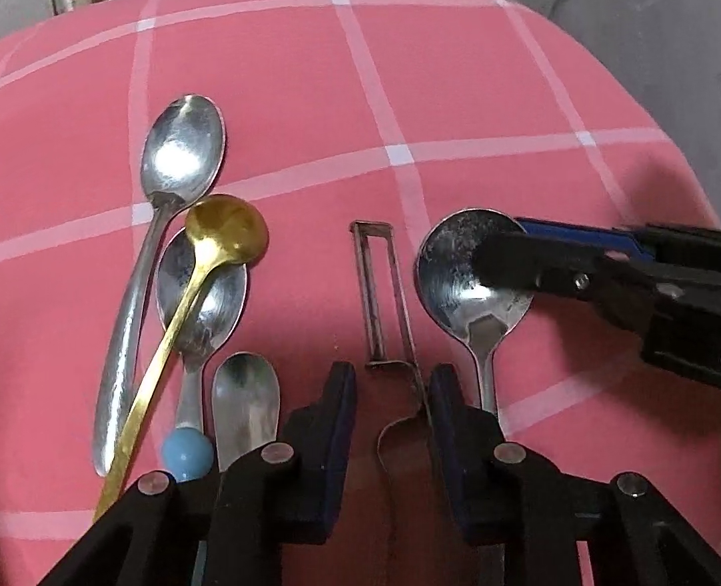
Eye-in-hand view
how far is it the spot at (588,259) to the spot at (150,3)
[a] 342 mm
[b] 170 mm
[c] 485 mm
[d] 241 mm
[d] 241 mm

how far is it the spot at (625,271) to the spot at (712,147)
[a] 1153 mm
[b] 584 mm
[b] 584 mm

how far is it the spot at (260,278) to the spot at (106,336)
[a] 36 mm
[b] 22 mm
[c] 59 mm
[c] 59 mm

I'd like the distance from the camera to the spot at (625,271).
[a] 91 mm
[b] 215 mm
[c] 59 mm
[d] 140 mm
[a] 91 mm

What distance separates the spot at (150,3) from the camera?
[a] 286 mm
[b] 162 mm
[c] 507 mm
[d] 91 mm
[b] 162 mm

